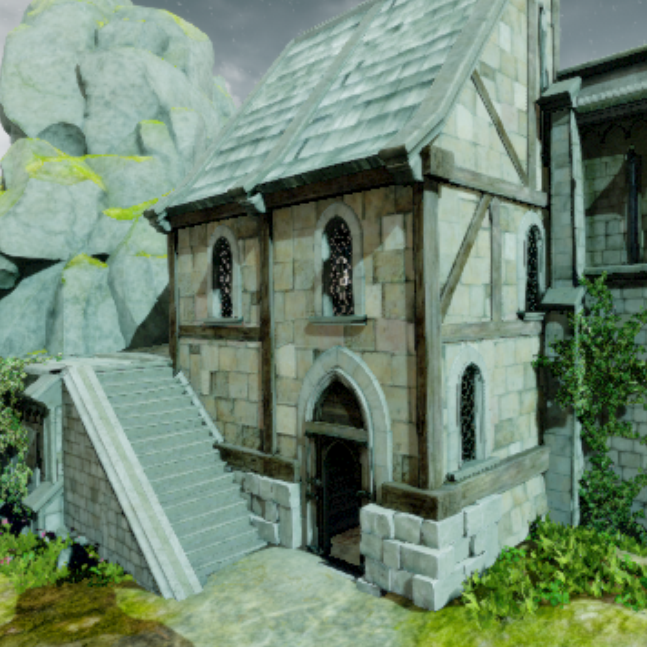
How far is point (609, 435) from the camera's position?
1148cm

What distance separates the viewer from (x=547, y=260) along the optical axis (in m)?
12.6

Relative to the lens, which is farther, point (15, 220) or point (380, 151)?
point (15, 220)

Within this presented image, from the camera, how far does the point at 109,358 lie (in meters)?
18.4

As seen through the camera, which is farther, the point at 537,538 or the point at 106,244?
the point at 106,244

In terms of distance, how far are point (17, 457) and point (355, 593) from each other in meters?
11.2

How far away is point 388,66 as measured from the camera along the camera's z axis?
12426 millimetres

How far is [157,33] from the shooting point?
81.6 feet

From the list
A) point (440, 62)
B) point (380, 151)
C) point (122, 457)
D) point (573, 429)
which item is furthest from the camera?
point (122, 457)

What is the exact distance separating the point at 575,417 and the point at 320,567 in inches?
234

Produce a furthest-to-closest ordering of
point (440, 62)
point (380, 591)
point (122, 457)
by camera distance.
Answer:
point (122, 457), point (440, 62), point (380, 591)

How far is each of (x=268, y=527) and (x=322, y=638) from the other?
3.62 m

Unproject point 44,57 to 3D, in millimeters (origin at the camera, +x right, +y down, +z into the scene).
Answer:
(-10669, -10509, 24620)

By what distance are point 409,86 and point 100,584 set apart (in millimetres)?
11013

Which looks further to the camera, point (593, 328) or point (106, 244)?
point (106, 244)

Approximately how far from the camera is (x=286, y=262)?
12423 millimetres

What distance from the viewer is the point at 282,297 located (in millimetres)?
12550

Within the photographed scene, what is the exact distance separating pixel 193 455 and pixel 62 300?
30.2 ft

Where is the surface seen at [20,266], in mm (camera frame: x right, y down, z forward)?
(-9759, -1954, 21088)

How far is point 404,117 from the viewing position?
34.5 ft

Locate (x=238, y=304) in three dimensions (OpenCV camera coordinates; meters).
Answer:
(-1.81, -0.46, 13.70)

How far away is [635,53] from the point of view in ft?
35.8

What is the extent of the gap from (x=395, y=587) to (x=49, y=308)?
52.6 feet
